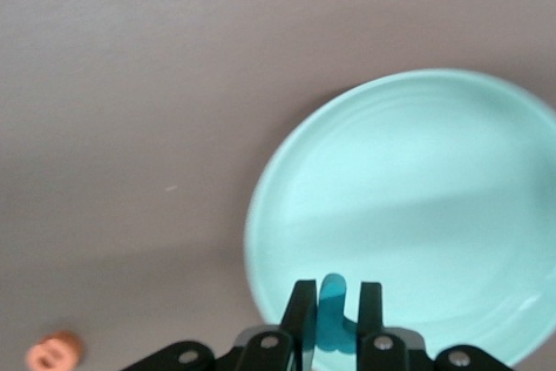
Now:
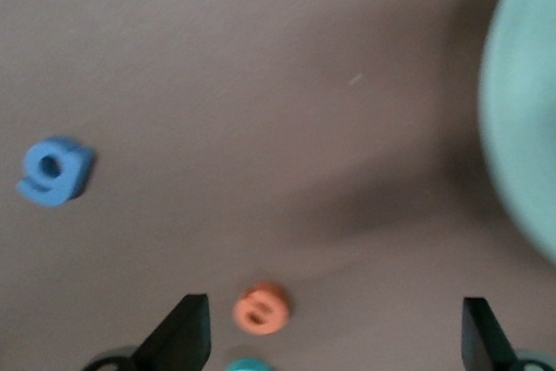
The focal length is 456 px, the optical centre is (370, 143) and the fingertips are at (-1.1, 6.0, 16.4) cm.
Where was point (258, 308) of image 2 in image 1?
[50, 354]
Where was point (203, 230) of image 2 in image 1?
[17, 281]
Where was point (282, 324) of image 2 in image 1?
[69, 370]
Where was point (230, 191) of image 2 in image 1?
[49, 253]
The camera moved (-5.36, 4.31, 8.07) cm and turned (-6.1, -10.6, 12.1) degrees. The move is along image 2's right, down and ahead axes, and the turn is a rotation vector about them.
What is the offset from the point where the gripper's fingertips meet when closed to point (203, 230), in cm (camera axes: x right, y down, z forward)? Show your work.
Same point in image 1: (17, 281)
Lens distortion: small
Corrected for the turn = (17, 281) rotated by (6.1, 10.6, -12.1) degrees = (170, 271)
Disparity in y = 271 − 230 = 41 px
Pixels from centre = 271 − 143 = 128 px
Depth = (focal length × move down − pixels from centre × move ahead) ÷ disparity = (456 × 4.31 − 128 × 8.07) ÷ 41 = (1965.36 − 1032.96) ÷ 41 = 932.4 ÷ 41 = 22.7 cm
Right of the camera = (x − centre x) × depth ÷ focal length = (203 − 370) × 22.7 ÷ 456 = -8.3 cm
Down from the camera = (y − centre y) × depth ÷ focal length = (230 − 143) × 22.7 ÷ 456 = 4.3 cm
From the fingertips = (right, down, depth) − fingertips = (-8.3, 4.3, 22.7) − (-1.1, 6.0, 16.4) = (-7.2, -1.7, 6.3) cm
Would closing now pinch that exact spot? no
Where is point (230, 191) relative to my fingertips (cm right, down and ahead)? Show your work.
Same point in image 1: (49, 253)
Lens distortion: small
Corrected for the turn = (49, 253) rotated by (6.1, 10.6, -12.1) degrees = (188, 243)
Disparity in y = 243 − 191 = 52 px
Pixels from centre = 243 − 143 = 100 px
Depth = (focal length × move down − pixels from centre × move ahead) ÷ disparity = (456 × 4.31 − 100 × 8.07) ÷ 52 = (1965.36 − 807) ÷ 52 = 1158.36 ÷ 52 = 22.3 cm
Right of the camera = (x − centre x) × depth ÷ focal length = (230 − 370) × 22.3 ÷ 456 = -6.8 cm
Down from the camera = (y − centre y) × depth ÷ focal length = (191 − 143) × 22.3 ÷ 456 = 2.3 cm
From the fingertips = (right, down, depth) − fingertips = (-6.8, 2.3, 22.3) − (-1.1, 6.0, 16.4) = (-5.7, -3.7, 5.9) cm
Would closing now pinch that exact spot? no
